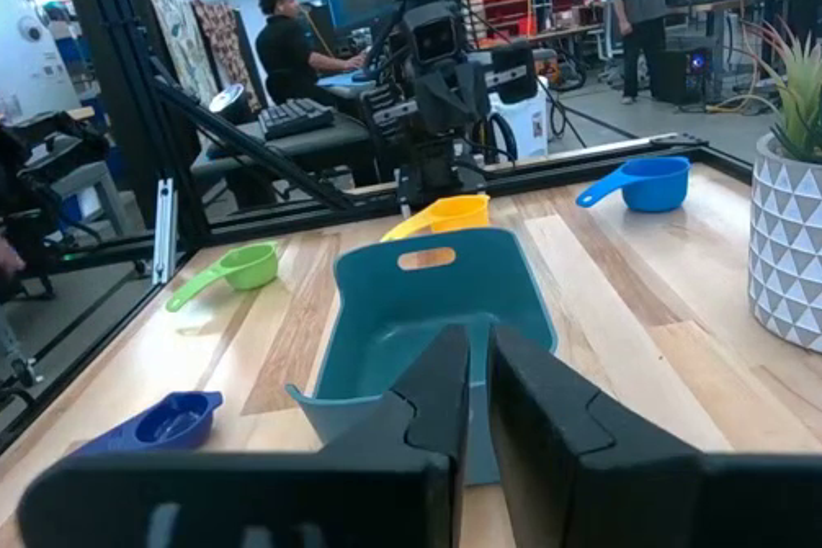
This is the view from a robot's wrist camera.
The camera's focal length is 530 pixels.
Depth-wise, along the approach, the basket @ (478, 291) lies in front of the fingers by 31.1 cm.
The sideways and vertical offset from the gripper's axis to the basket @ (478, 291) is 3.0 cm to the right and 12.7 cm down.
